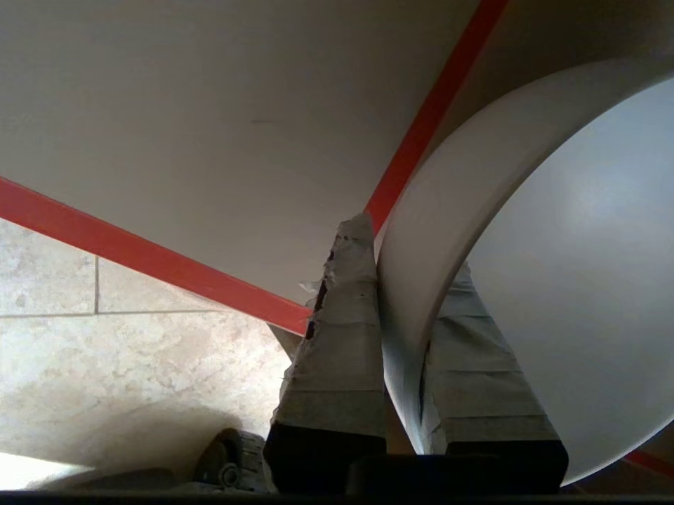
Tell me whether the surface at x=21, y=434 is closer to the camera than the surface at x=387, y=56.
no
Tell me whether the surface at x=637, y=355 is closer to the camera than the surface at x=7, y=322.
yes
Tell me whether the surface at x=254, y=443 is closer to the camera than the surface at x=569, y=294.
no
Check: the surface at x=29, y=461 nearer than 100 cm to camera?
yes
Estimate, in the real 3D scene, the distance from the surface at x=29, y=461 to the surface at x=637, y=355.
Looks like 73.3 cm.
What's the straight distance from the surface at x=254, y=443 over to the surface at x=569, y=294?
I'd say 59.4 cm.
How far would I have to move to get from the surface at x=21, y=434 to the surface at x=387, y=56 in a straight line?
About 69.3 cm apart.
